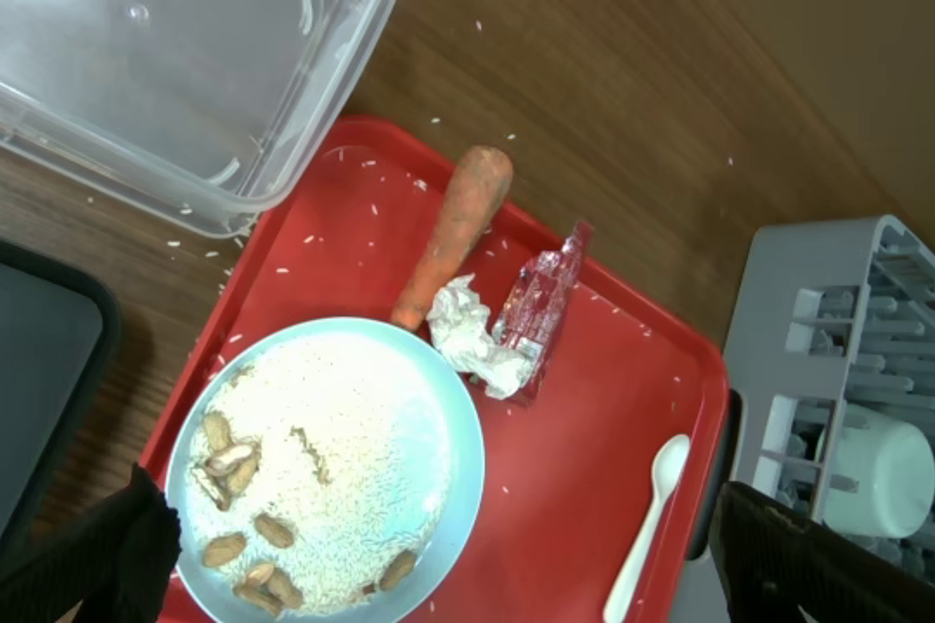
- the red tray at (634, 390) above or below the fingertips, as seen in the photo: above
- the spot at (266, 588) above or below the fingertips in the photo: below
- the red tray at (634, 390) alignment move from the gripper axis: 152 millimeters right, then 181 millimeters down
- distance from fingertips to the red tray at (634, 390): 386 millimeters
